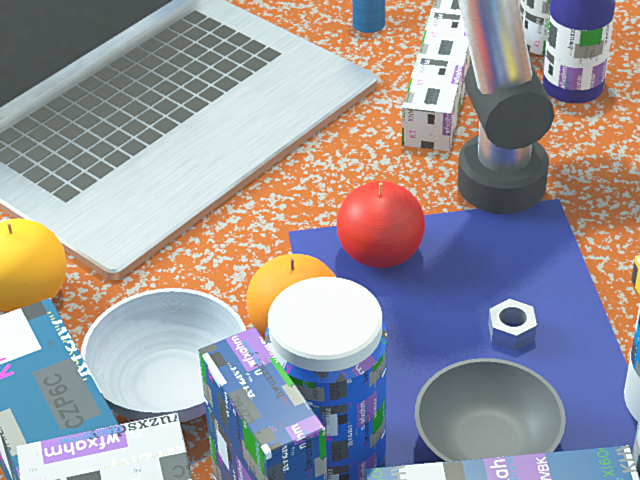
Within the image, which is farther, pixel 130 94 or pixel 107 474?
pixel 130 94

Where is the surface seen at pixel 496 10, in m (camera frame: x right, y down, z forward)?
(0.127, -0.166, 1.038)

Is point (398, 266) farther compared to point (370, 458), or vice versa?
point (398, 266)

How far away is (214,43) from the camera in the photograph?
52.33 inches

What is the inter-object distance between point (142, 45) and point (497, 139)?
1.267ft

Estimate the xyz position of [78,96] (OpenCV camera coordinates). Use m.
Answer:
(-0.214, -0.127, 1.276)

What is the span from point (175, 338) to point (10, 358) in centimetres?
15.5

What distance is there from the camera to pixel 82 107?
1.27 metres

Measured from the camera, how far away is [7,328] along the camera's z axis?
963mm

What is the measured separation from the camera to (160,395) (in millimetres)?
1032

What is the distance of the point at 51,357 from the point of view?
3.094 ft

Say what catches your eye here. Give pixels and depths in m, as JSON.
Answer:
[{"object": "box", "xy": [437, 80], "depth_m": 1.230}, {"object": "nut", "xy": [516, 316], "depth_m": 1.071}]

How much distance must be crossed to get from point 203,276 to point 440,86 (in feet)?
0.88

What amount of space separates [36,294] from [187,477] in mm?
331

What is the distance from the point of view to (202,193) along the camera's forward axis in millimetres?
1178

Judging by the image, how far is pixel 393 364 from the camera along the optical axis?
1050 mm

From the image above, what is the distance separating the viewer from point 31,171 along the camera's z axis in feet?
3.95

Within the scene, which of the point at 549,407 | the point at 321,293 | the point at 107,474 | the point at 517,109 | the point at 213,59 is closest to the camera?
the point at 107,474
